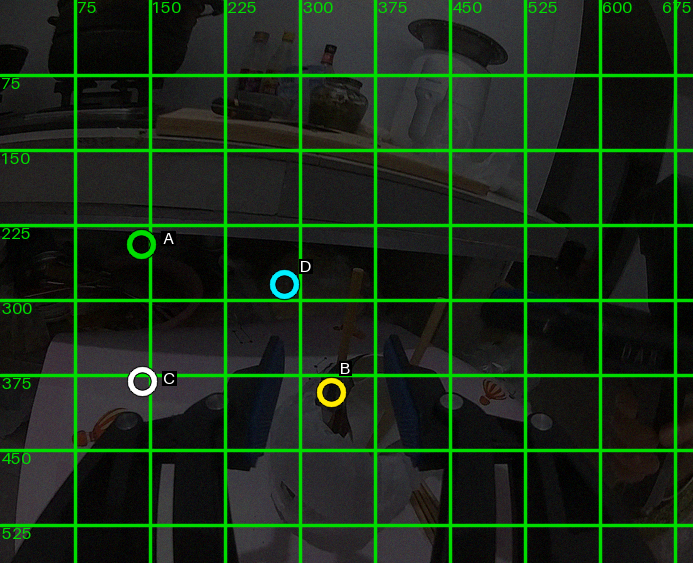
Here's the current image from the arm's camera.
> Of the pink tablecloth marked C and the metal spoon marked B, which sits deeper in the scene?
the pink tablecloth
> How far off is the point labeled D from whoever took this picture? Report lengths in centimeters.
55.4 cm
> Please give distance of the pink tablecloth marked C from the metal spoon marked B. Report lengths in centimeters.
28.1 cm
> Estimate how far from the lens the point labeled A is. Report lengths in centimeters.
61.5 cm
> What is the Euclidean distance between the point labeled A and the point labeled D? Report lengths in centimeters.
38.9 cm
